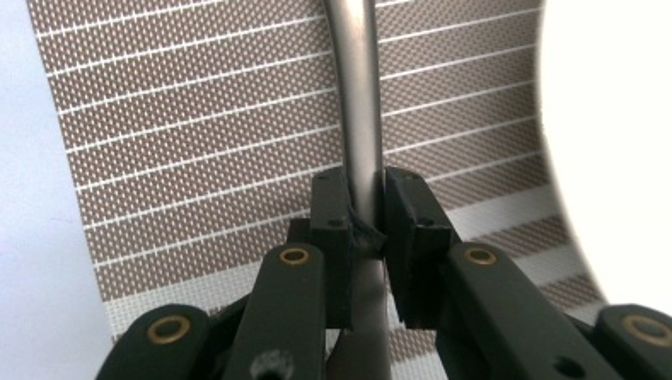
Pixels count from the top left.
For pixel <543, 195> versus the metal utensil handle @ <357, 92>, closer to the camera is the metal utensil handle @ <357, 92>.
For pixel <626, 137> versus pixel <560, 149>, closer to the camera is pixel <560, 149>.
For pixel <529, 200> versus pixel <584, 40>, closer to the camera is pixel <584, 40>.
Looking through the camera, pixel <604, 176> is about 10.6 centimeters away.
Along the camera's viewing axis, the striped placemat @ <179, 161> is 12.2 centimeters out.
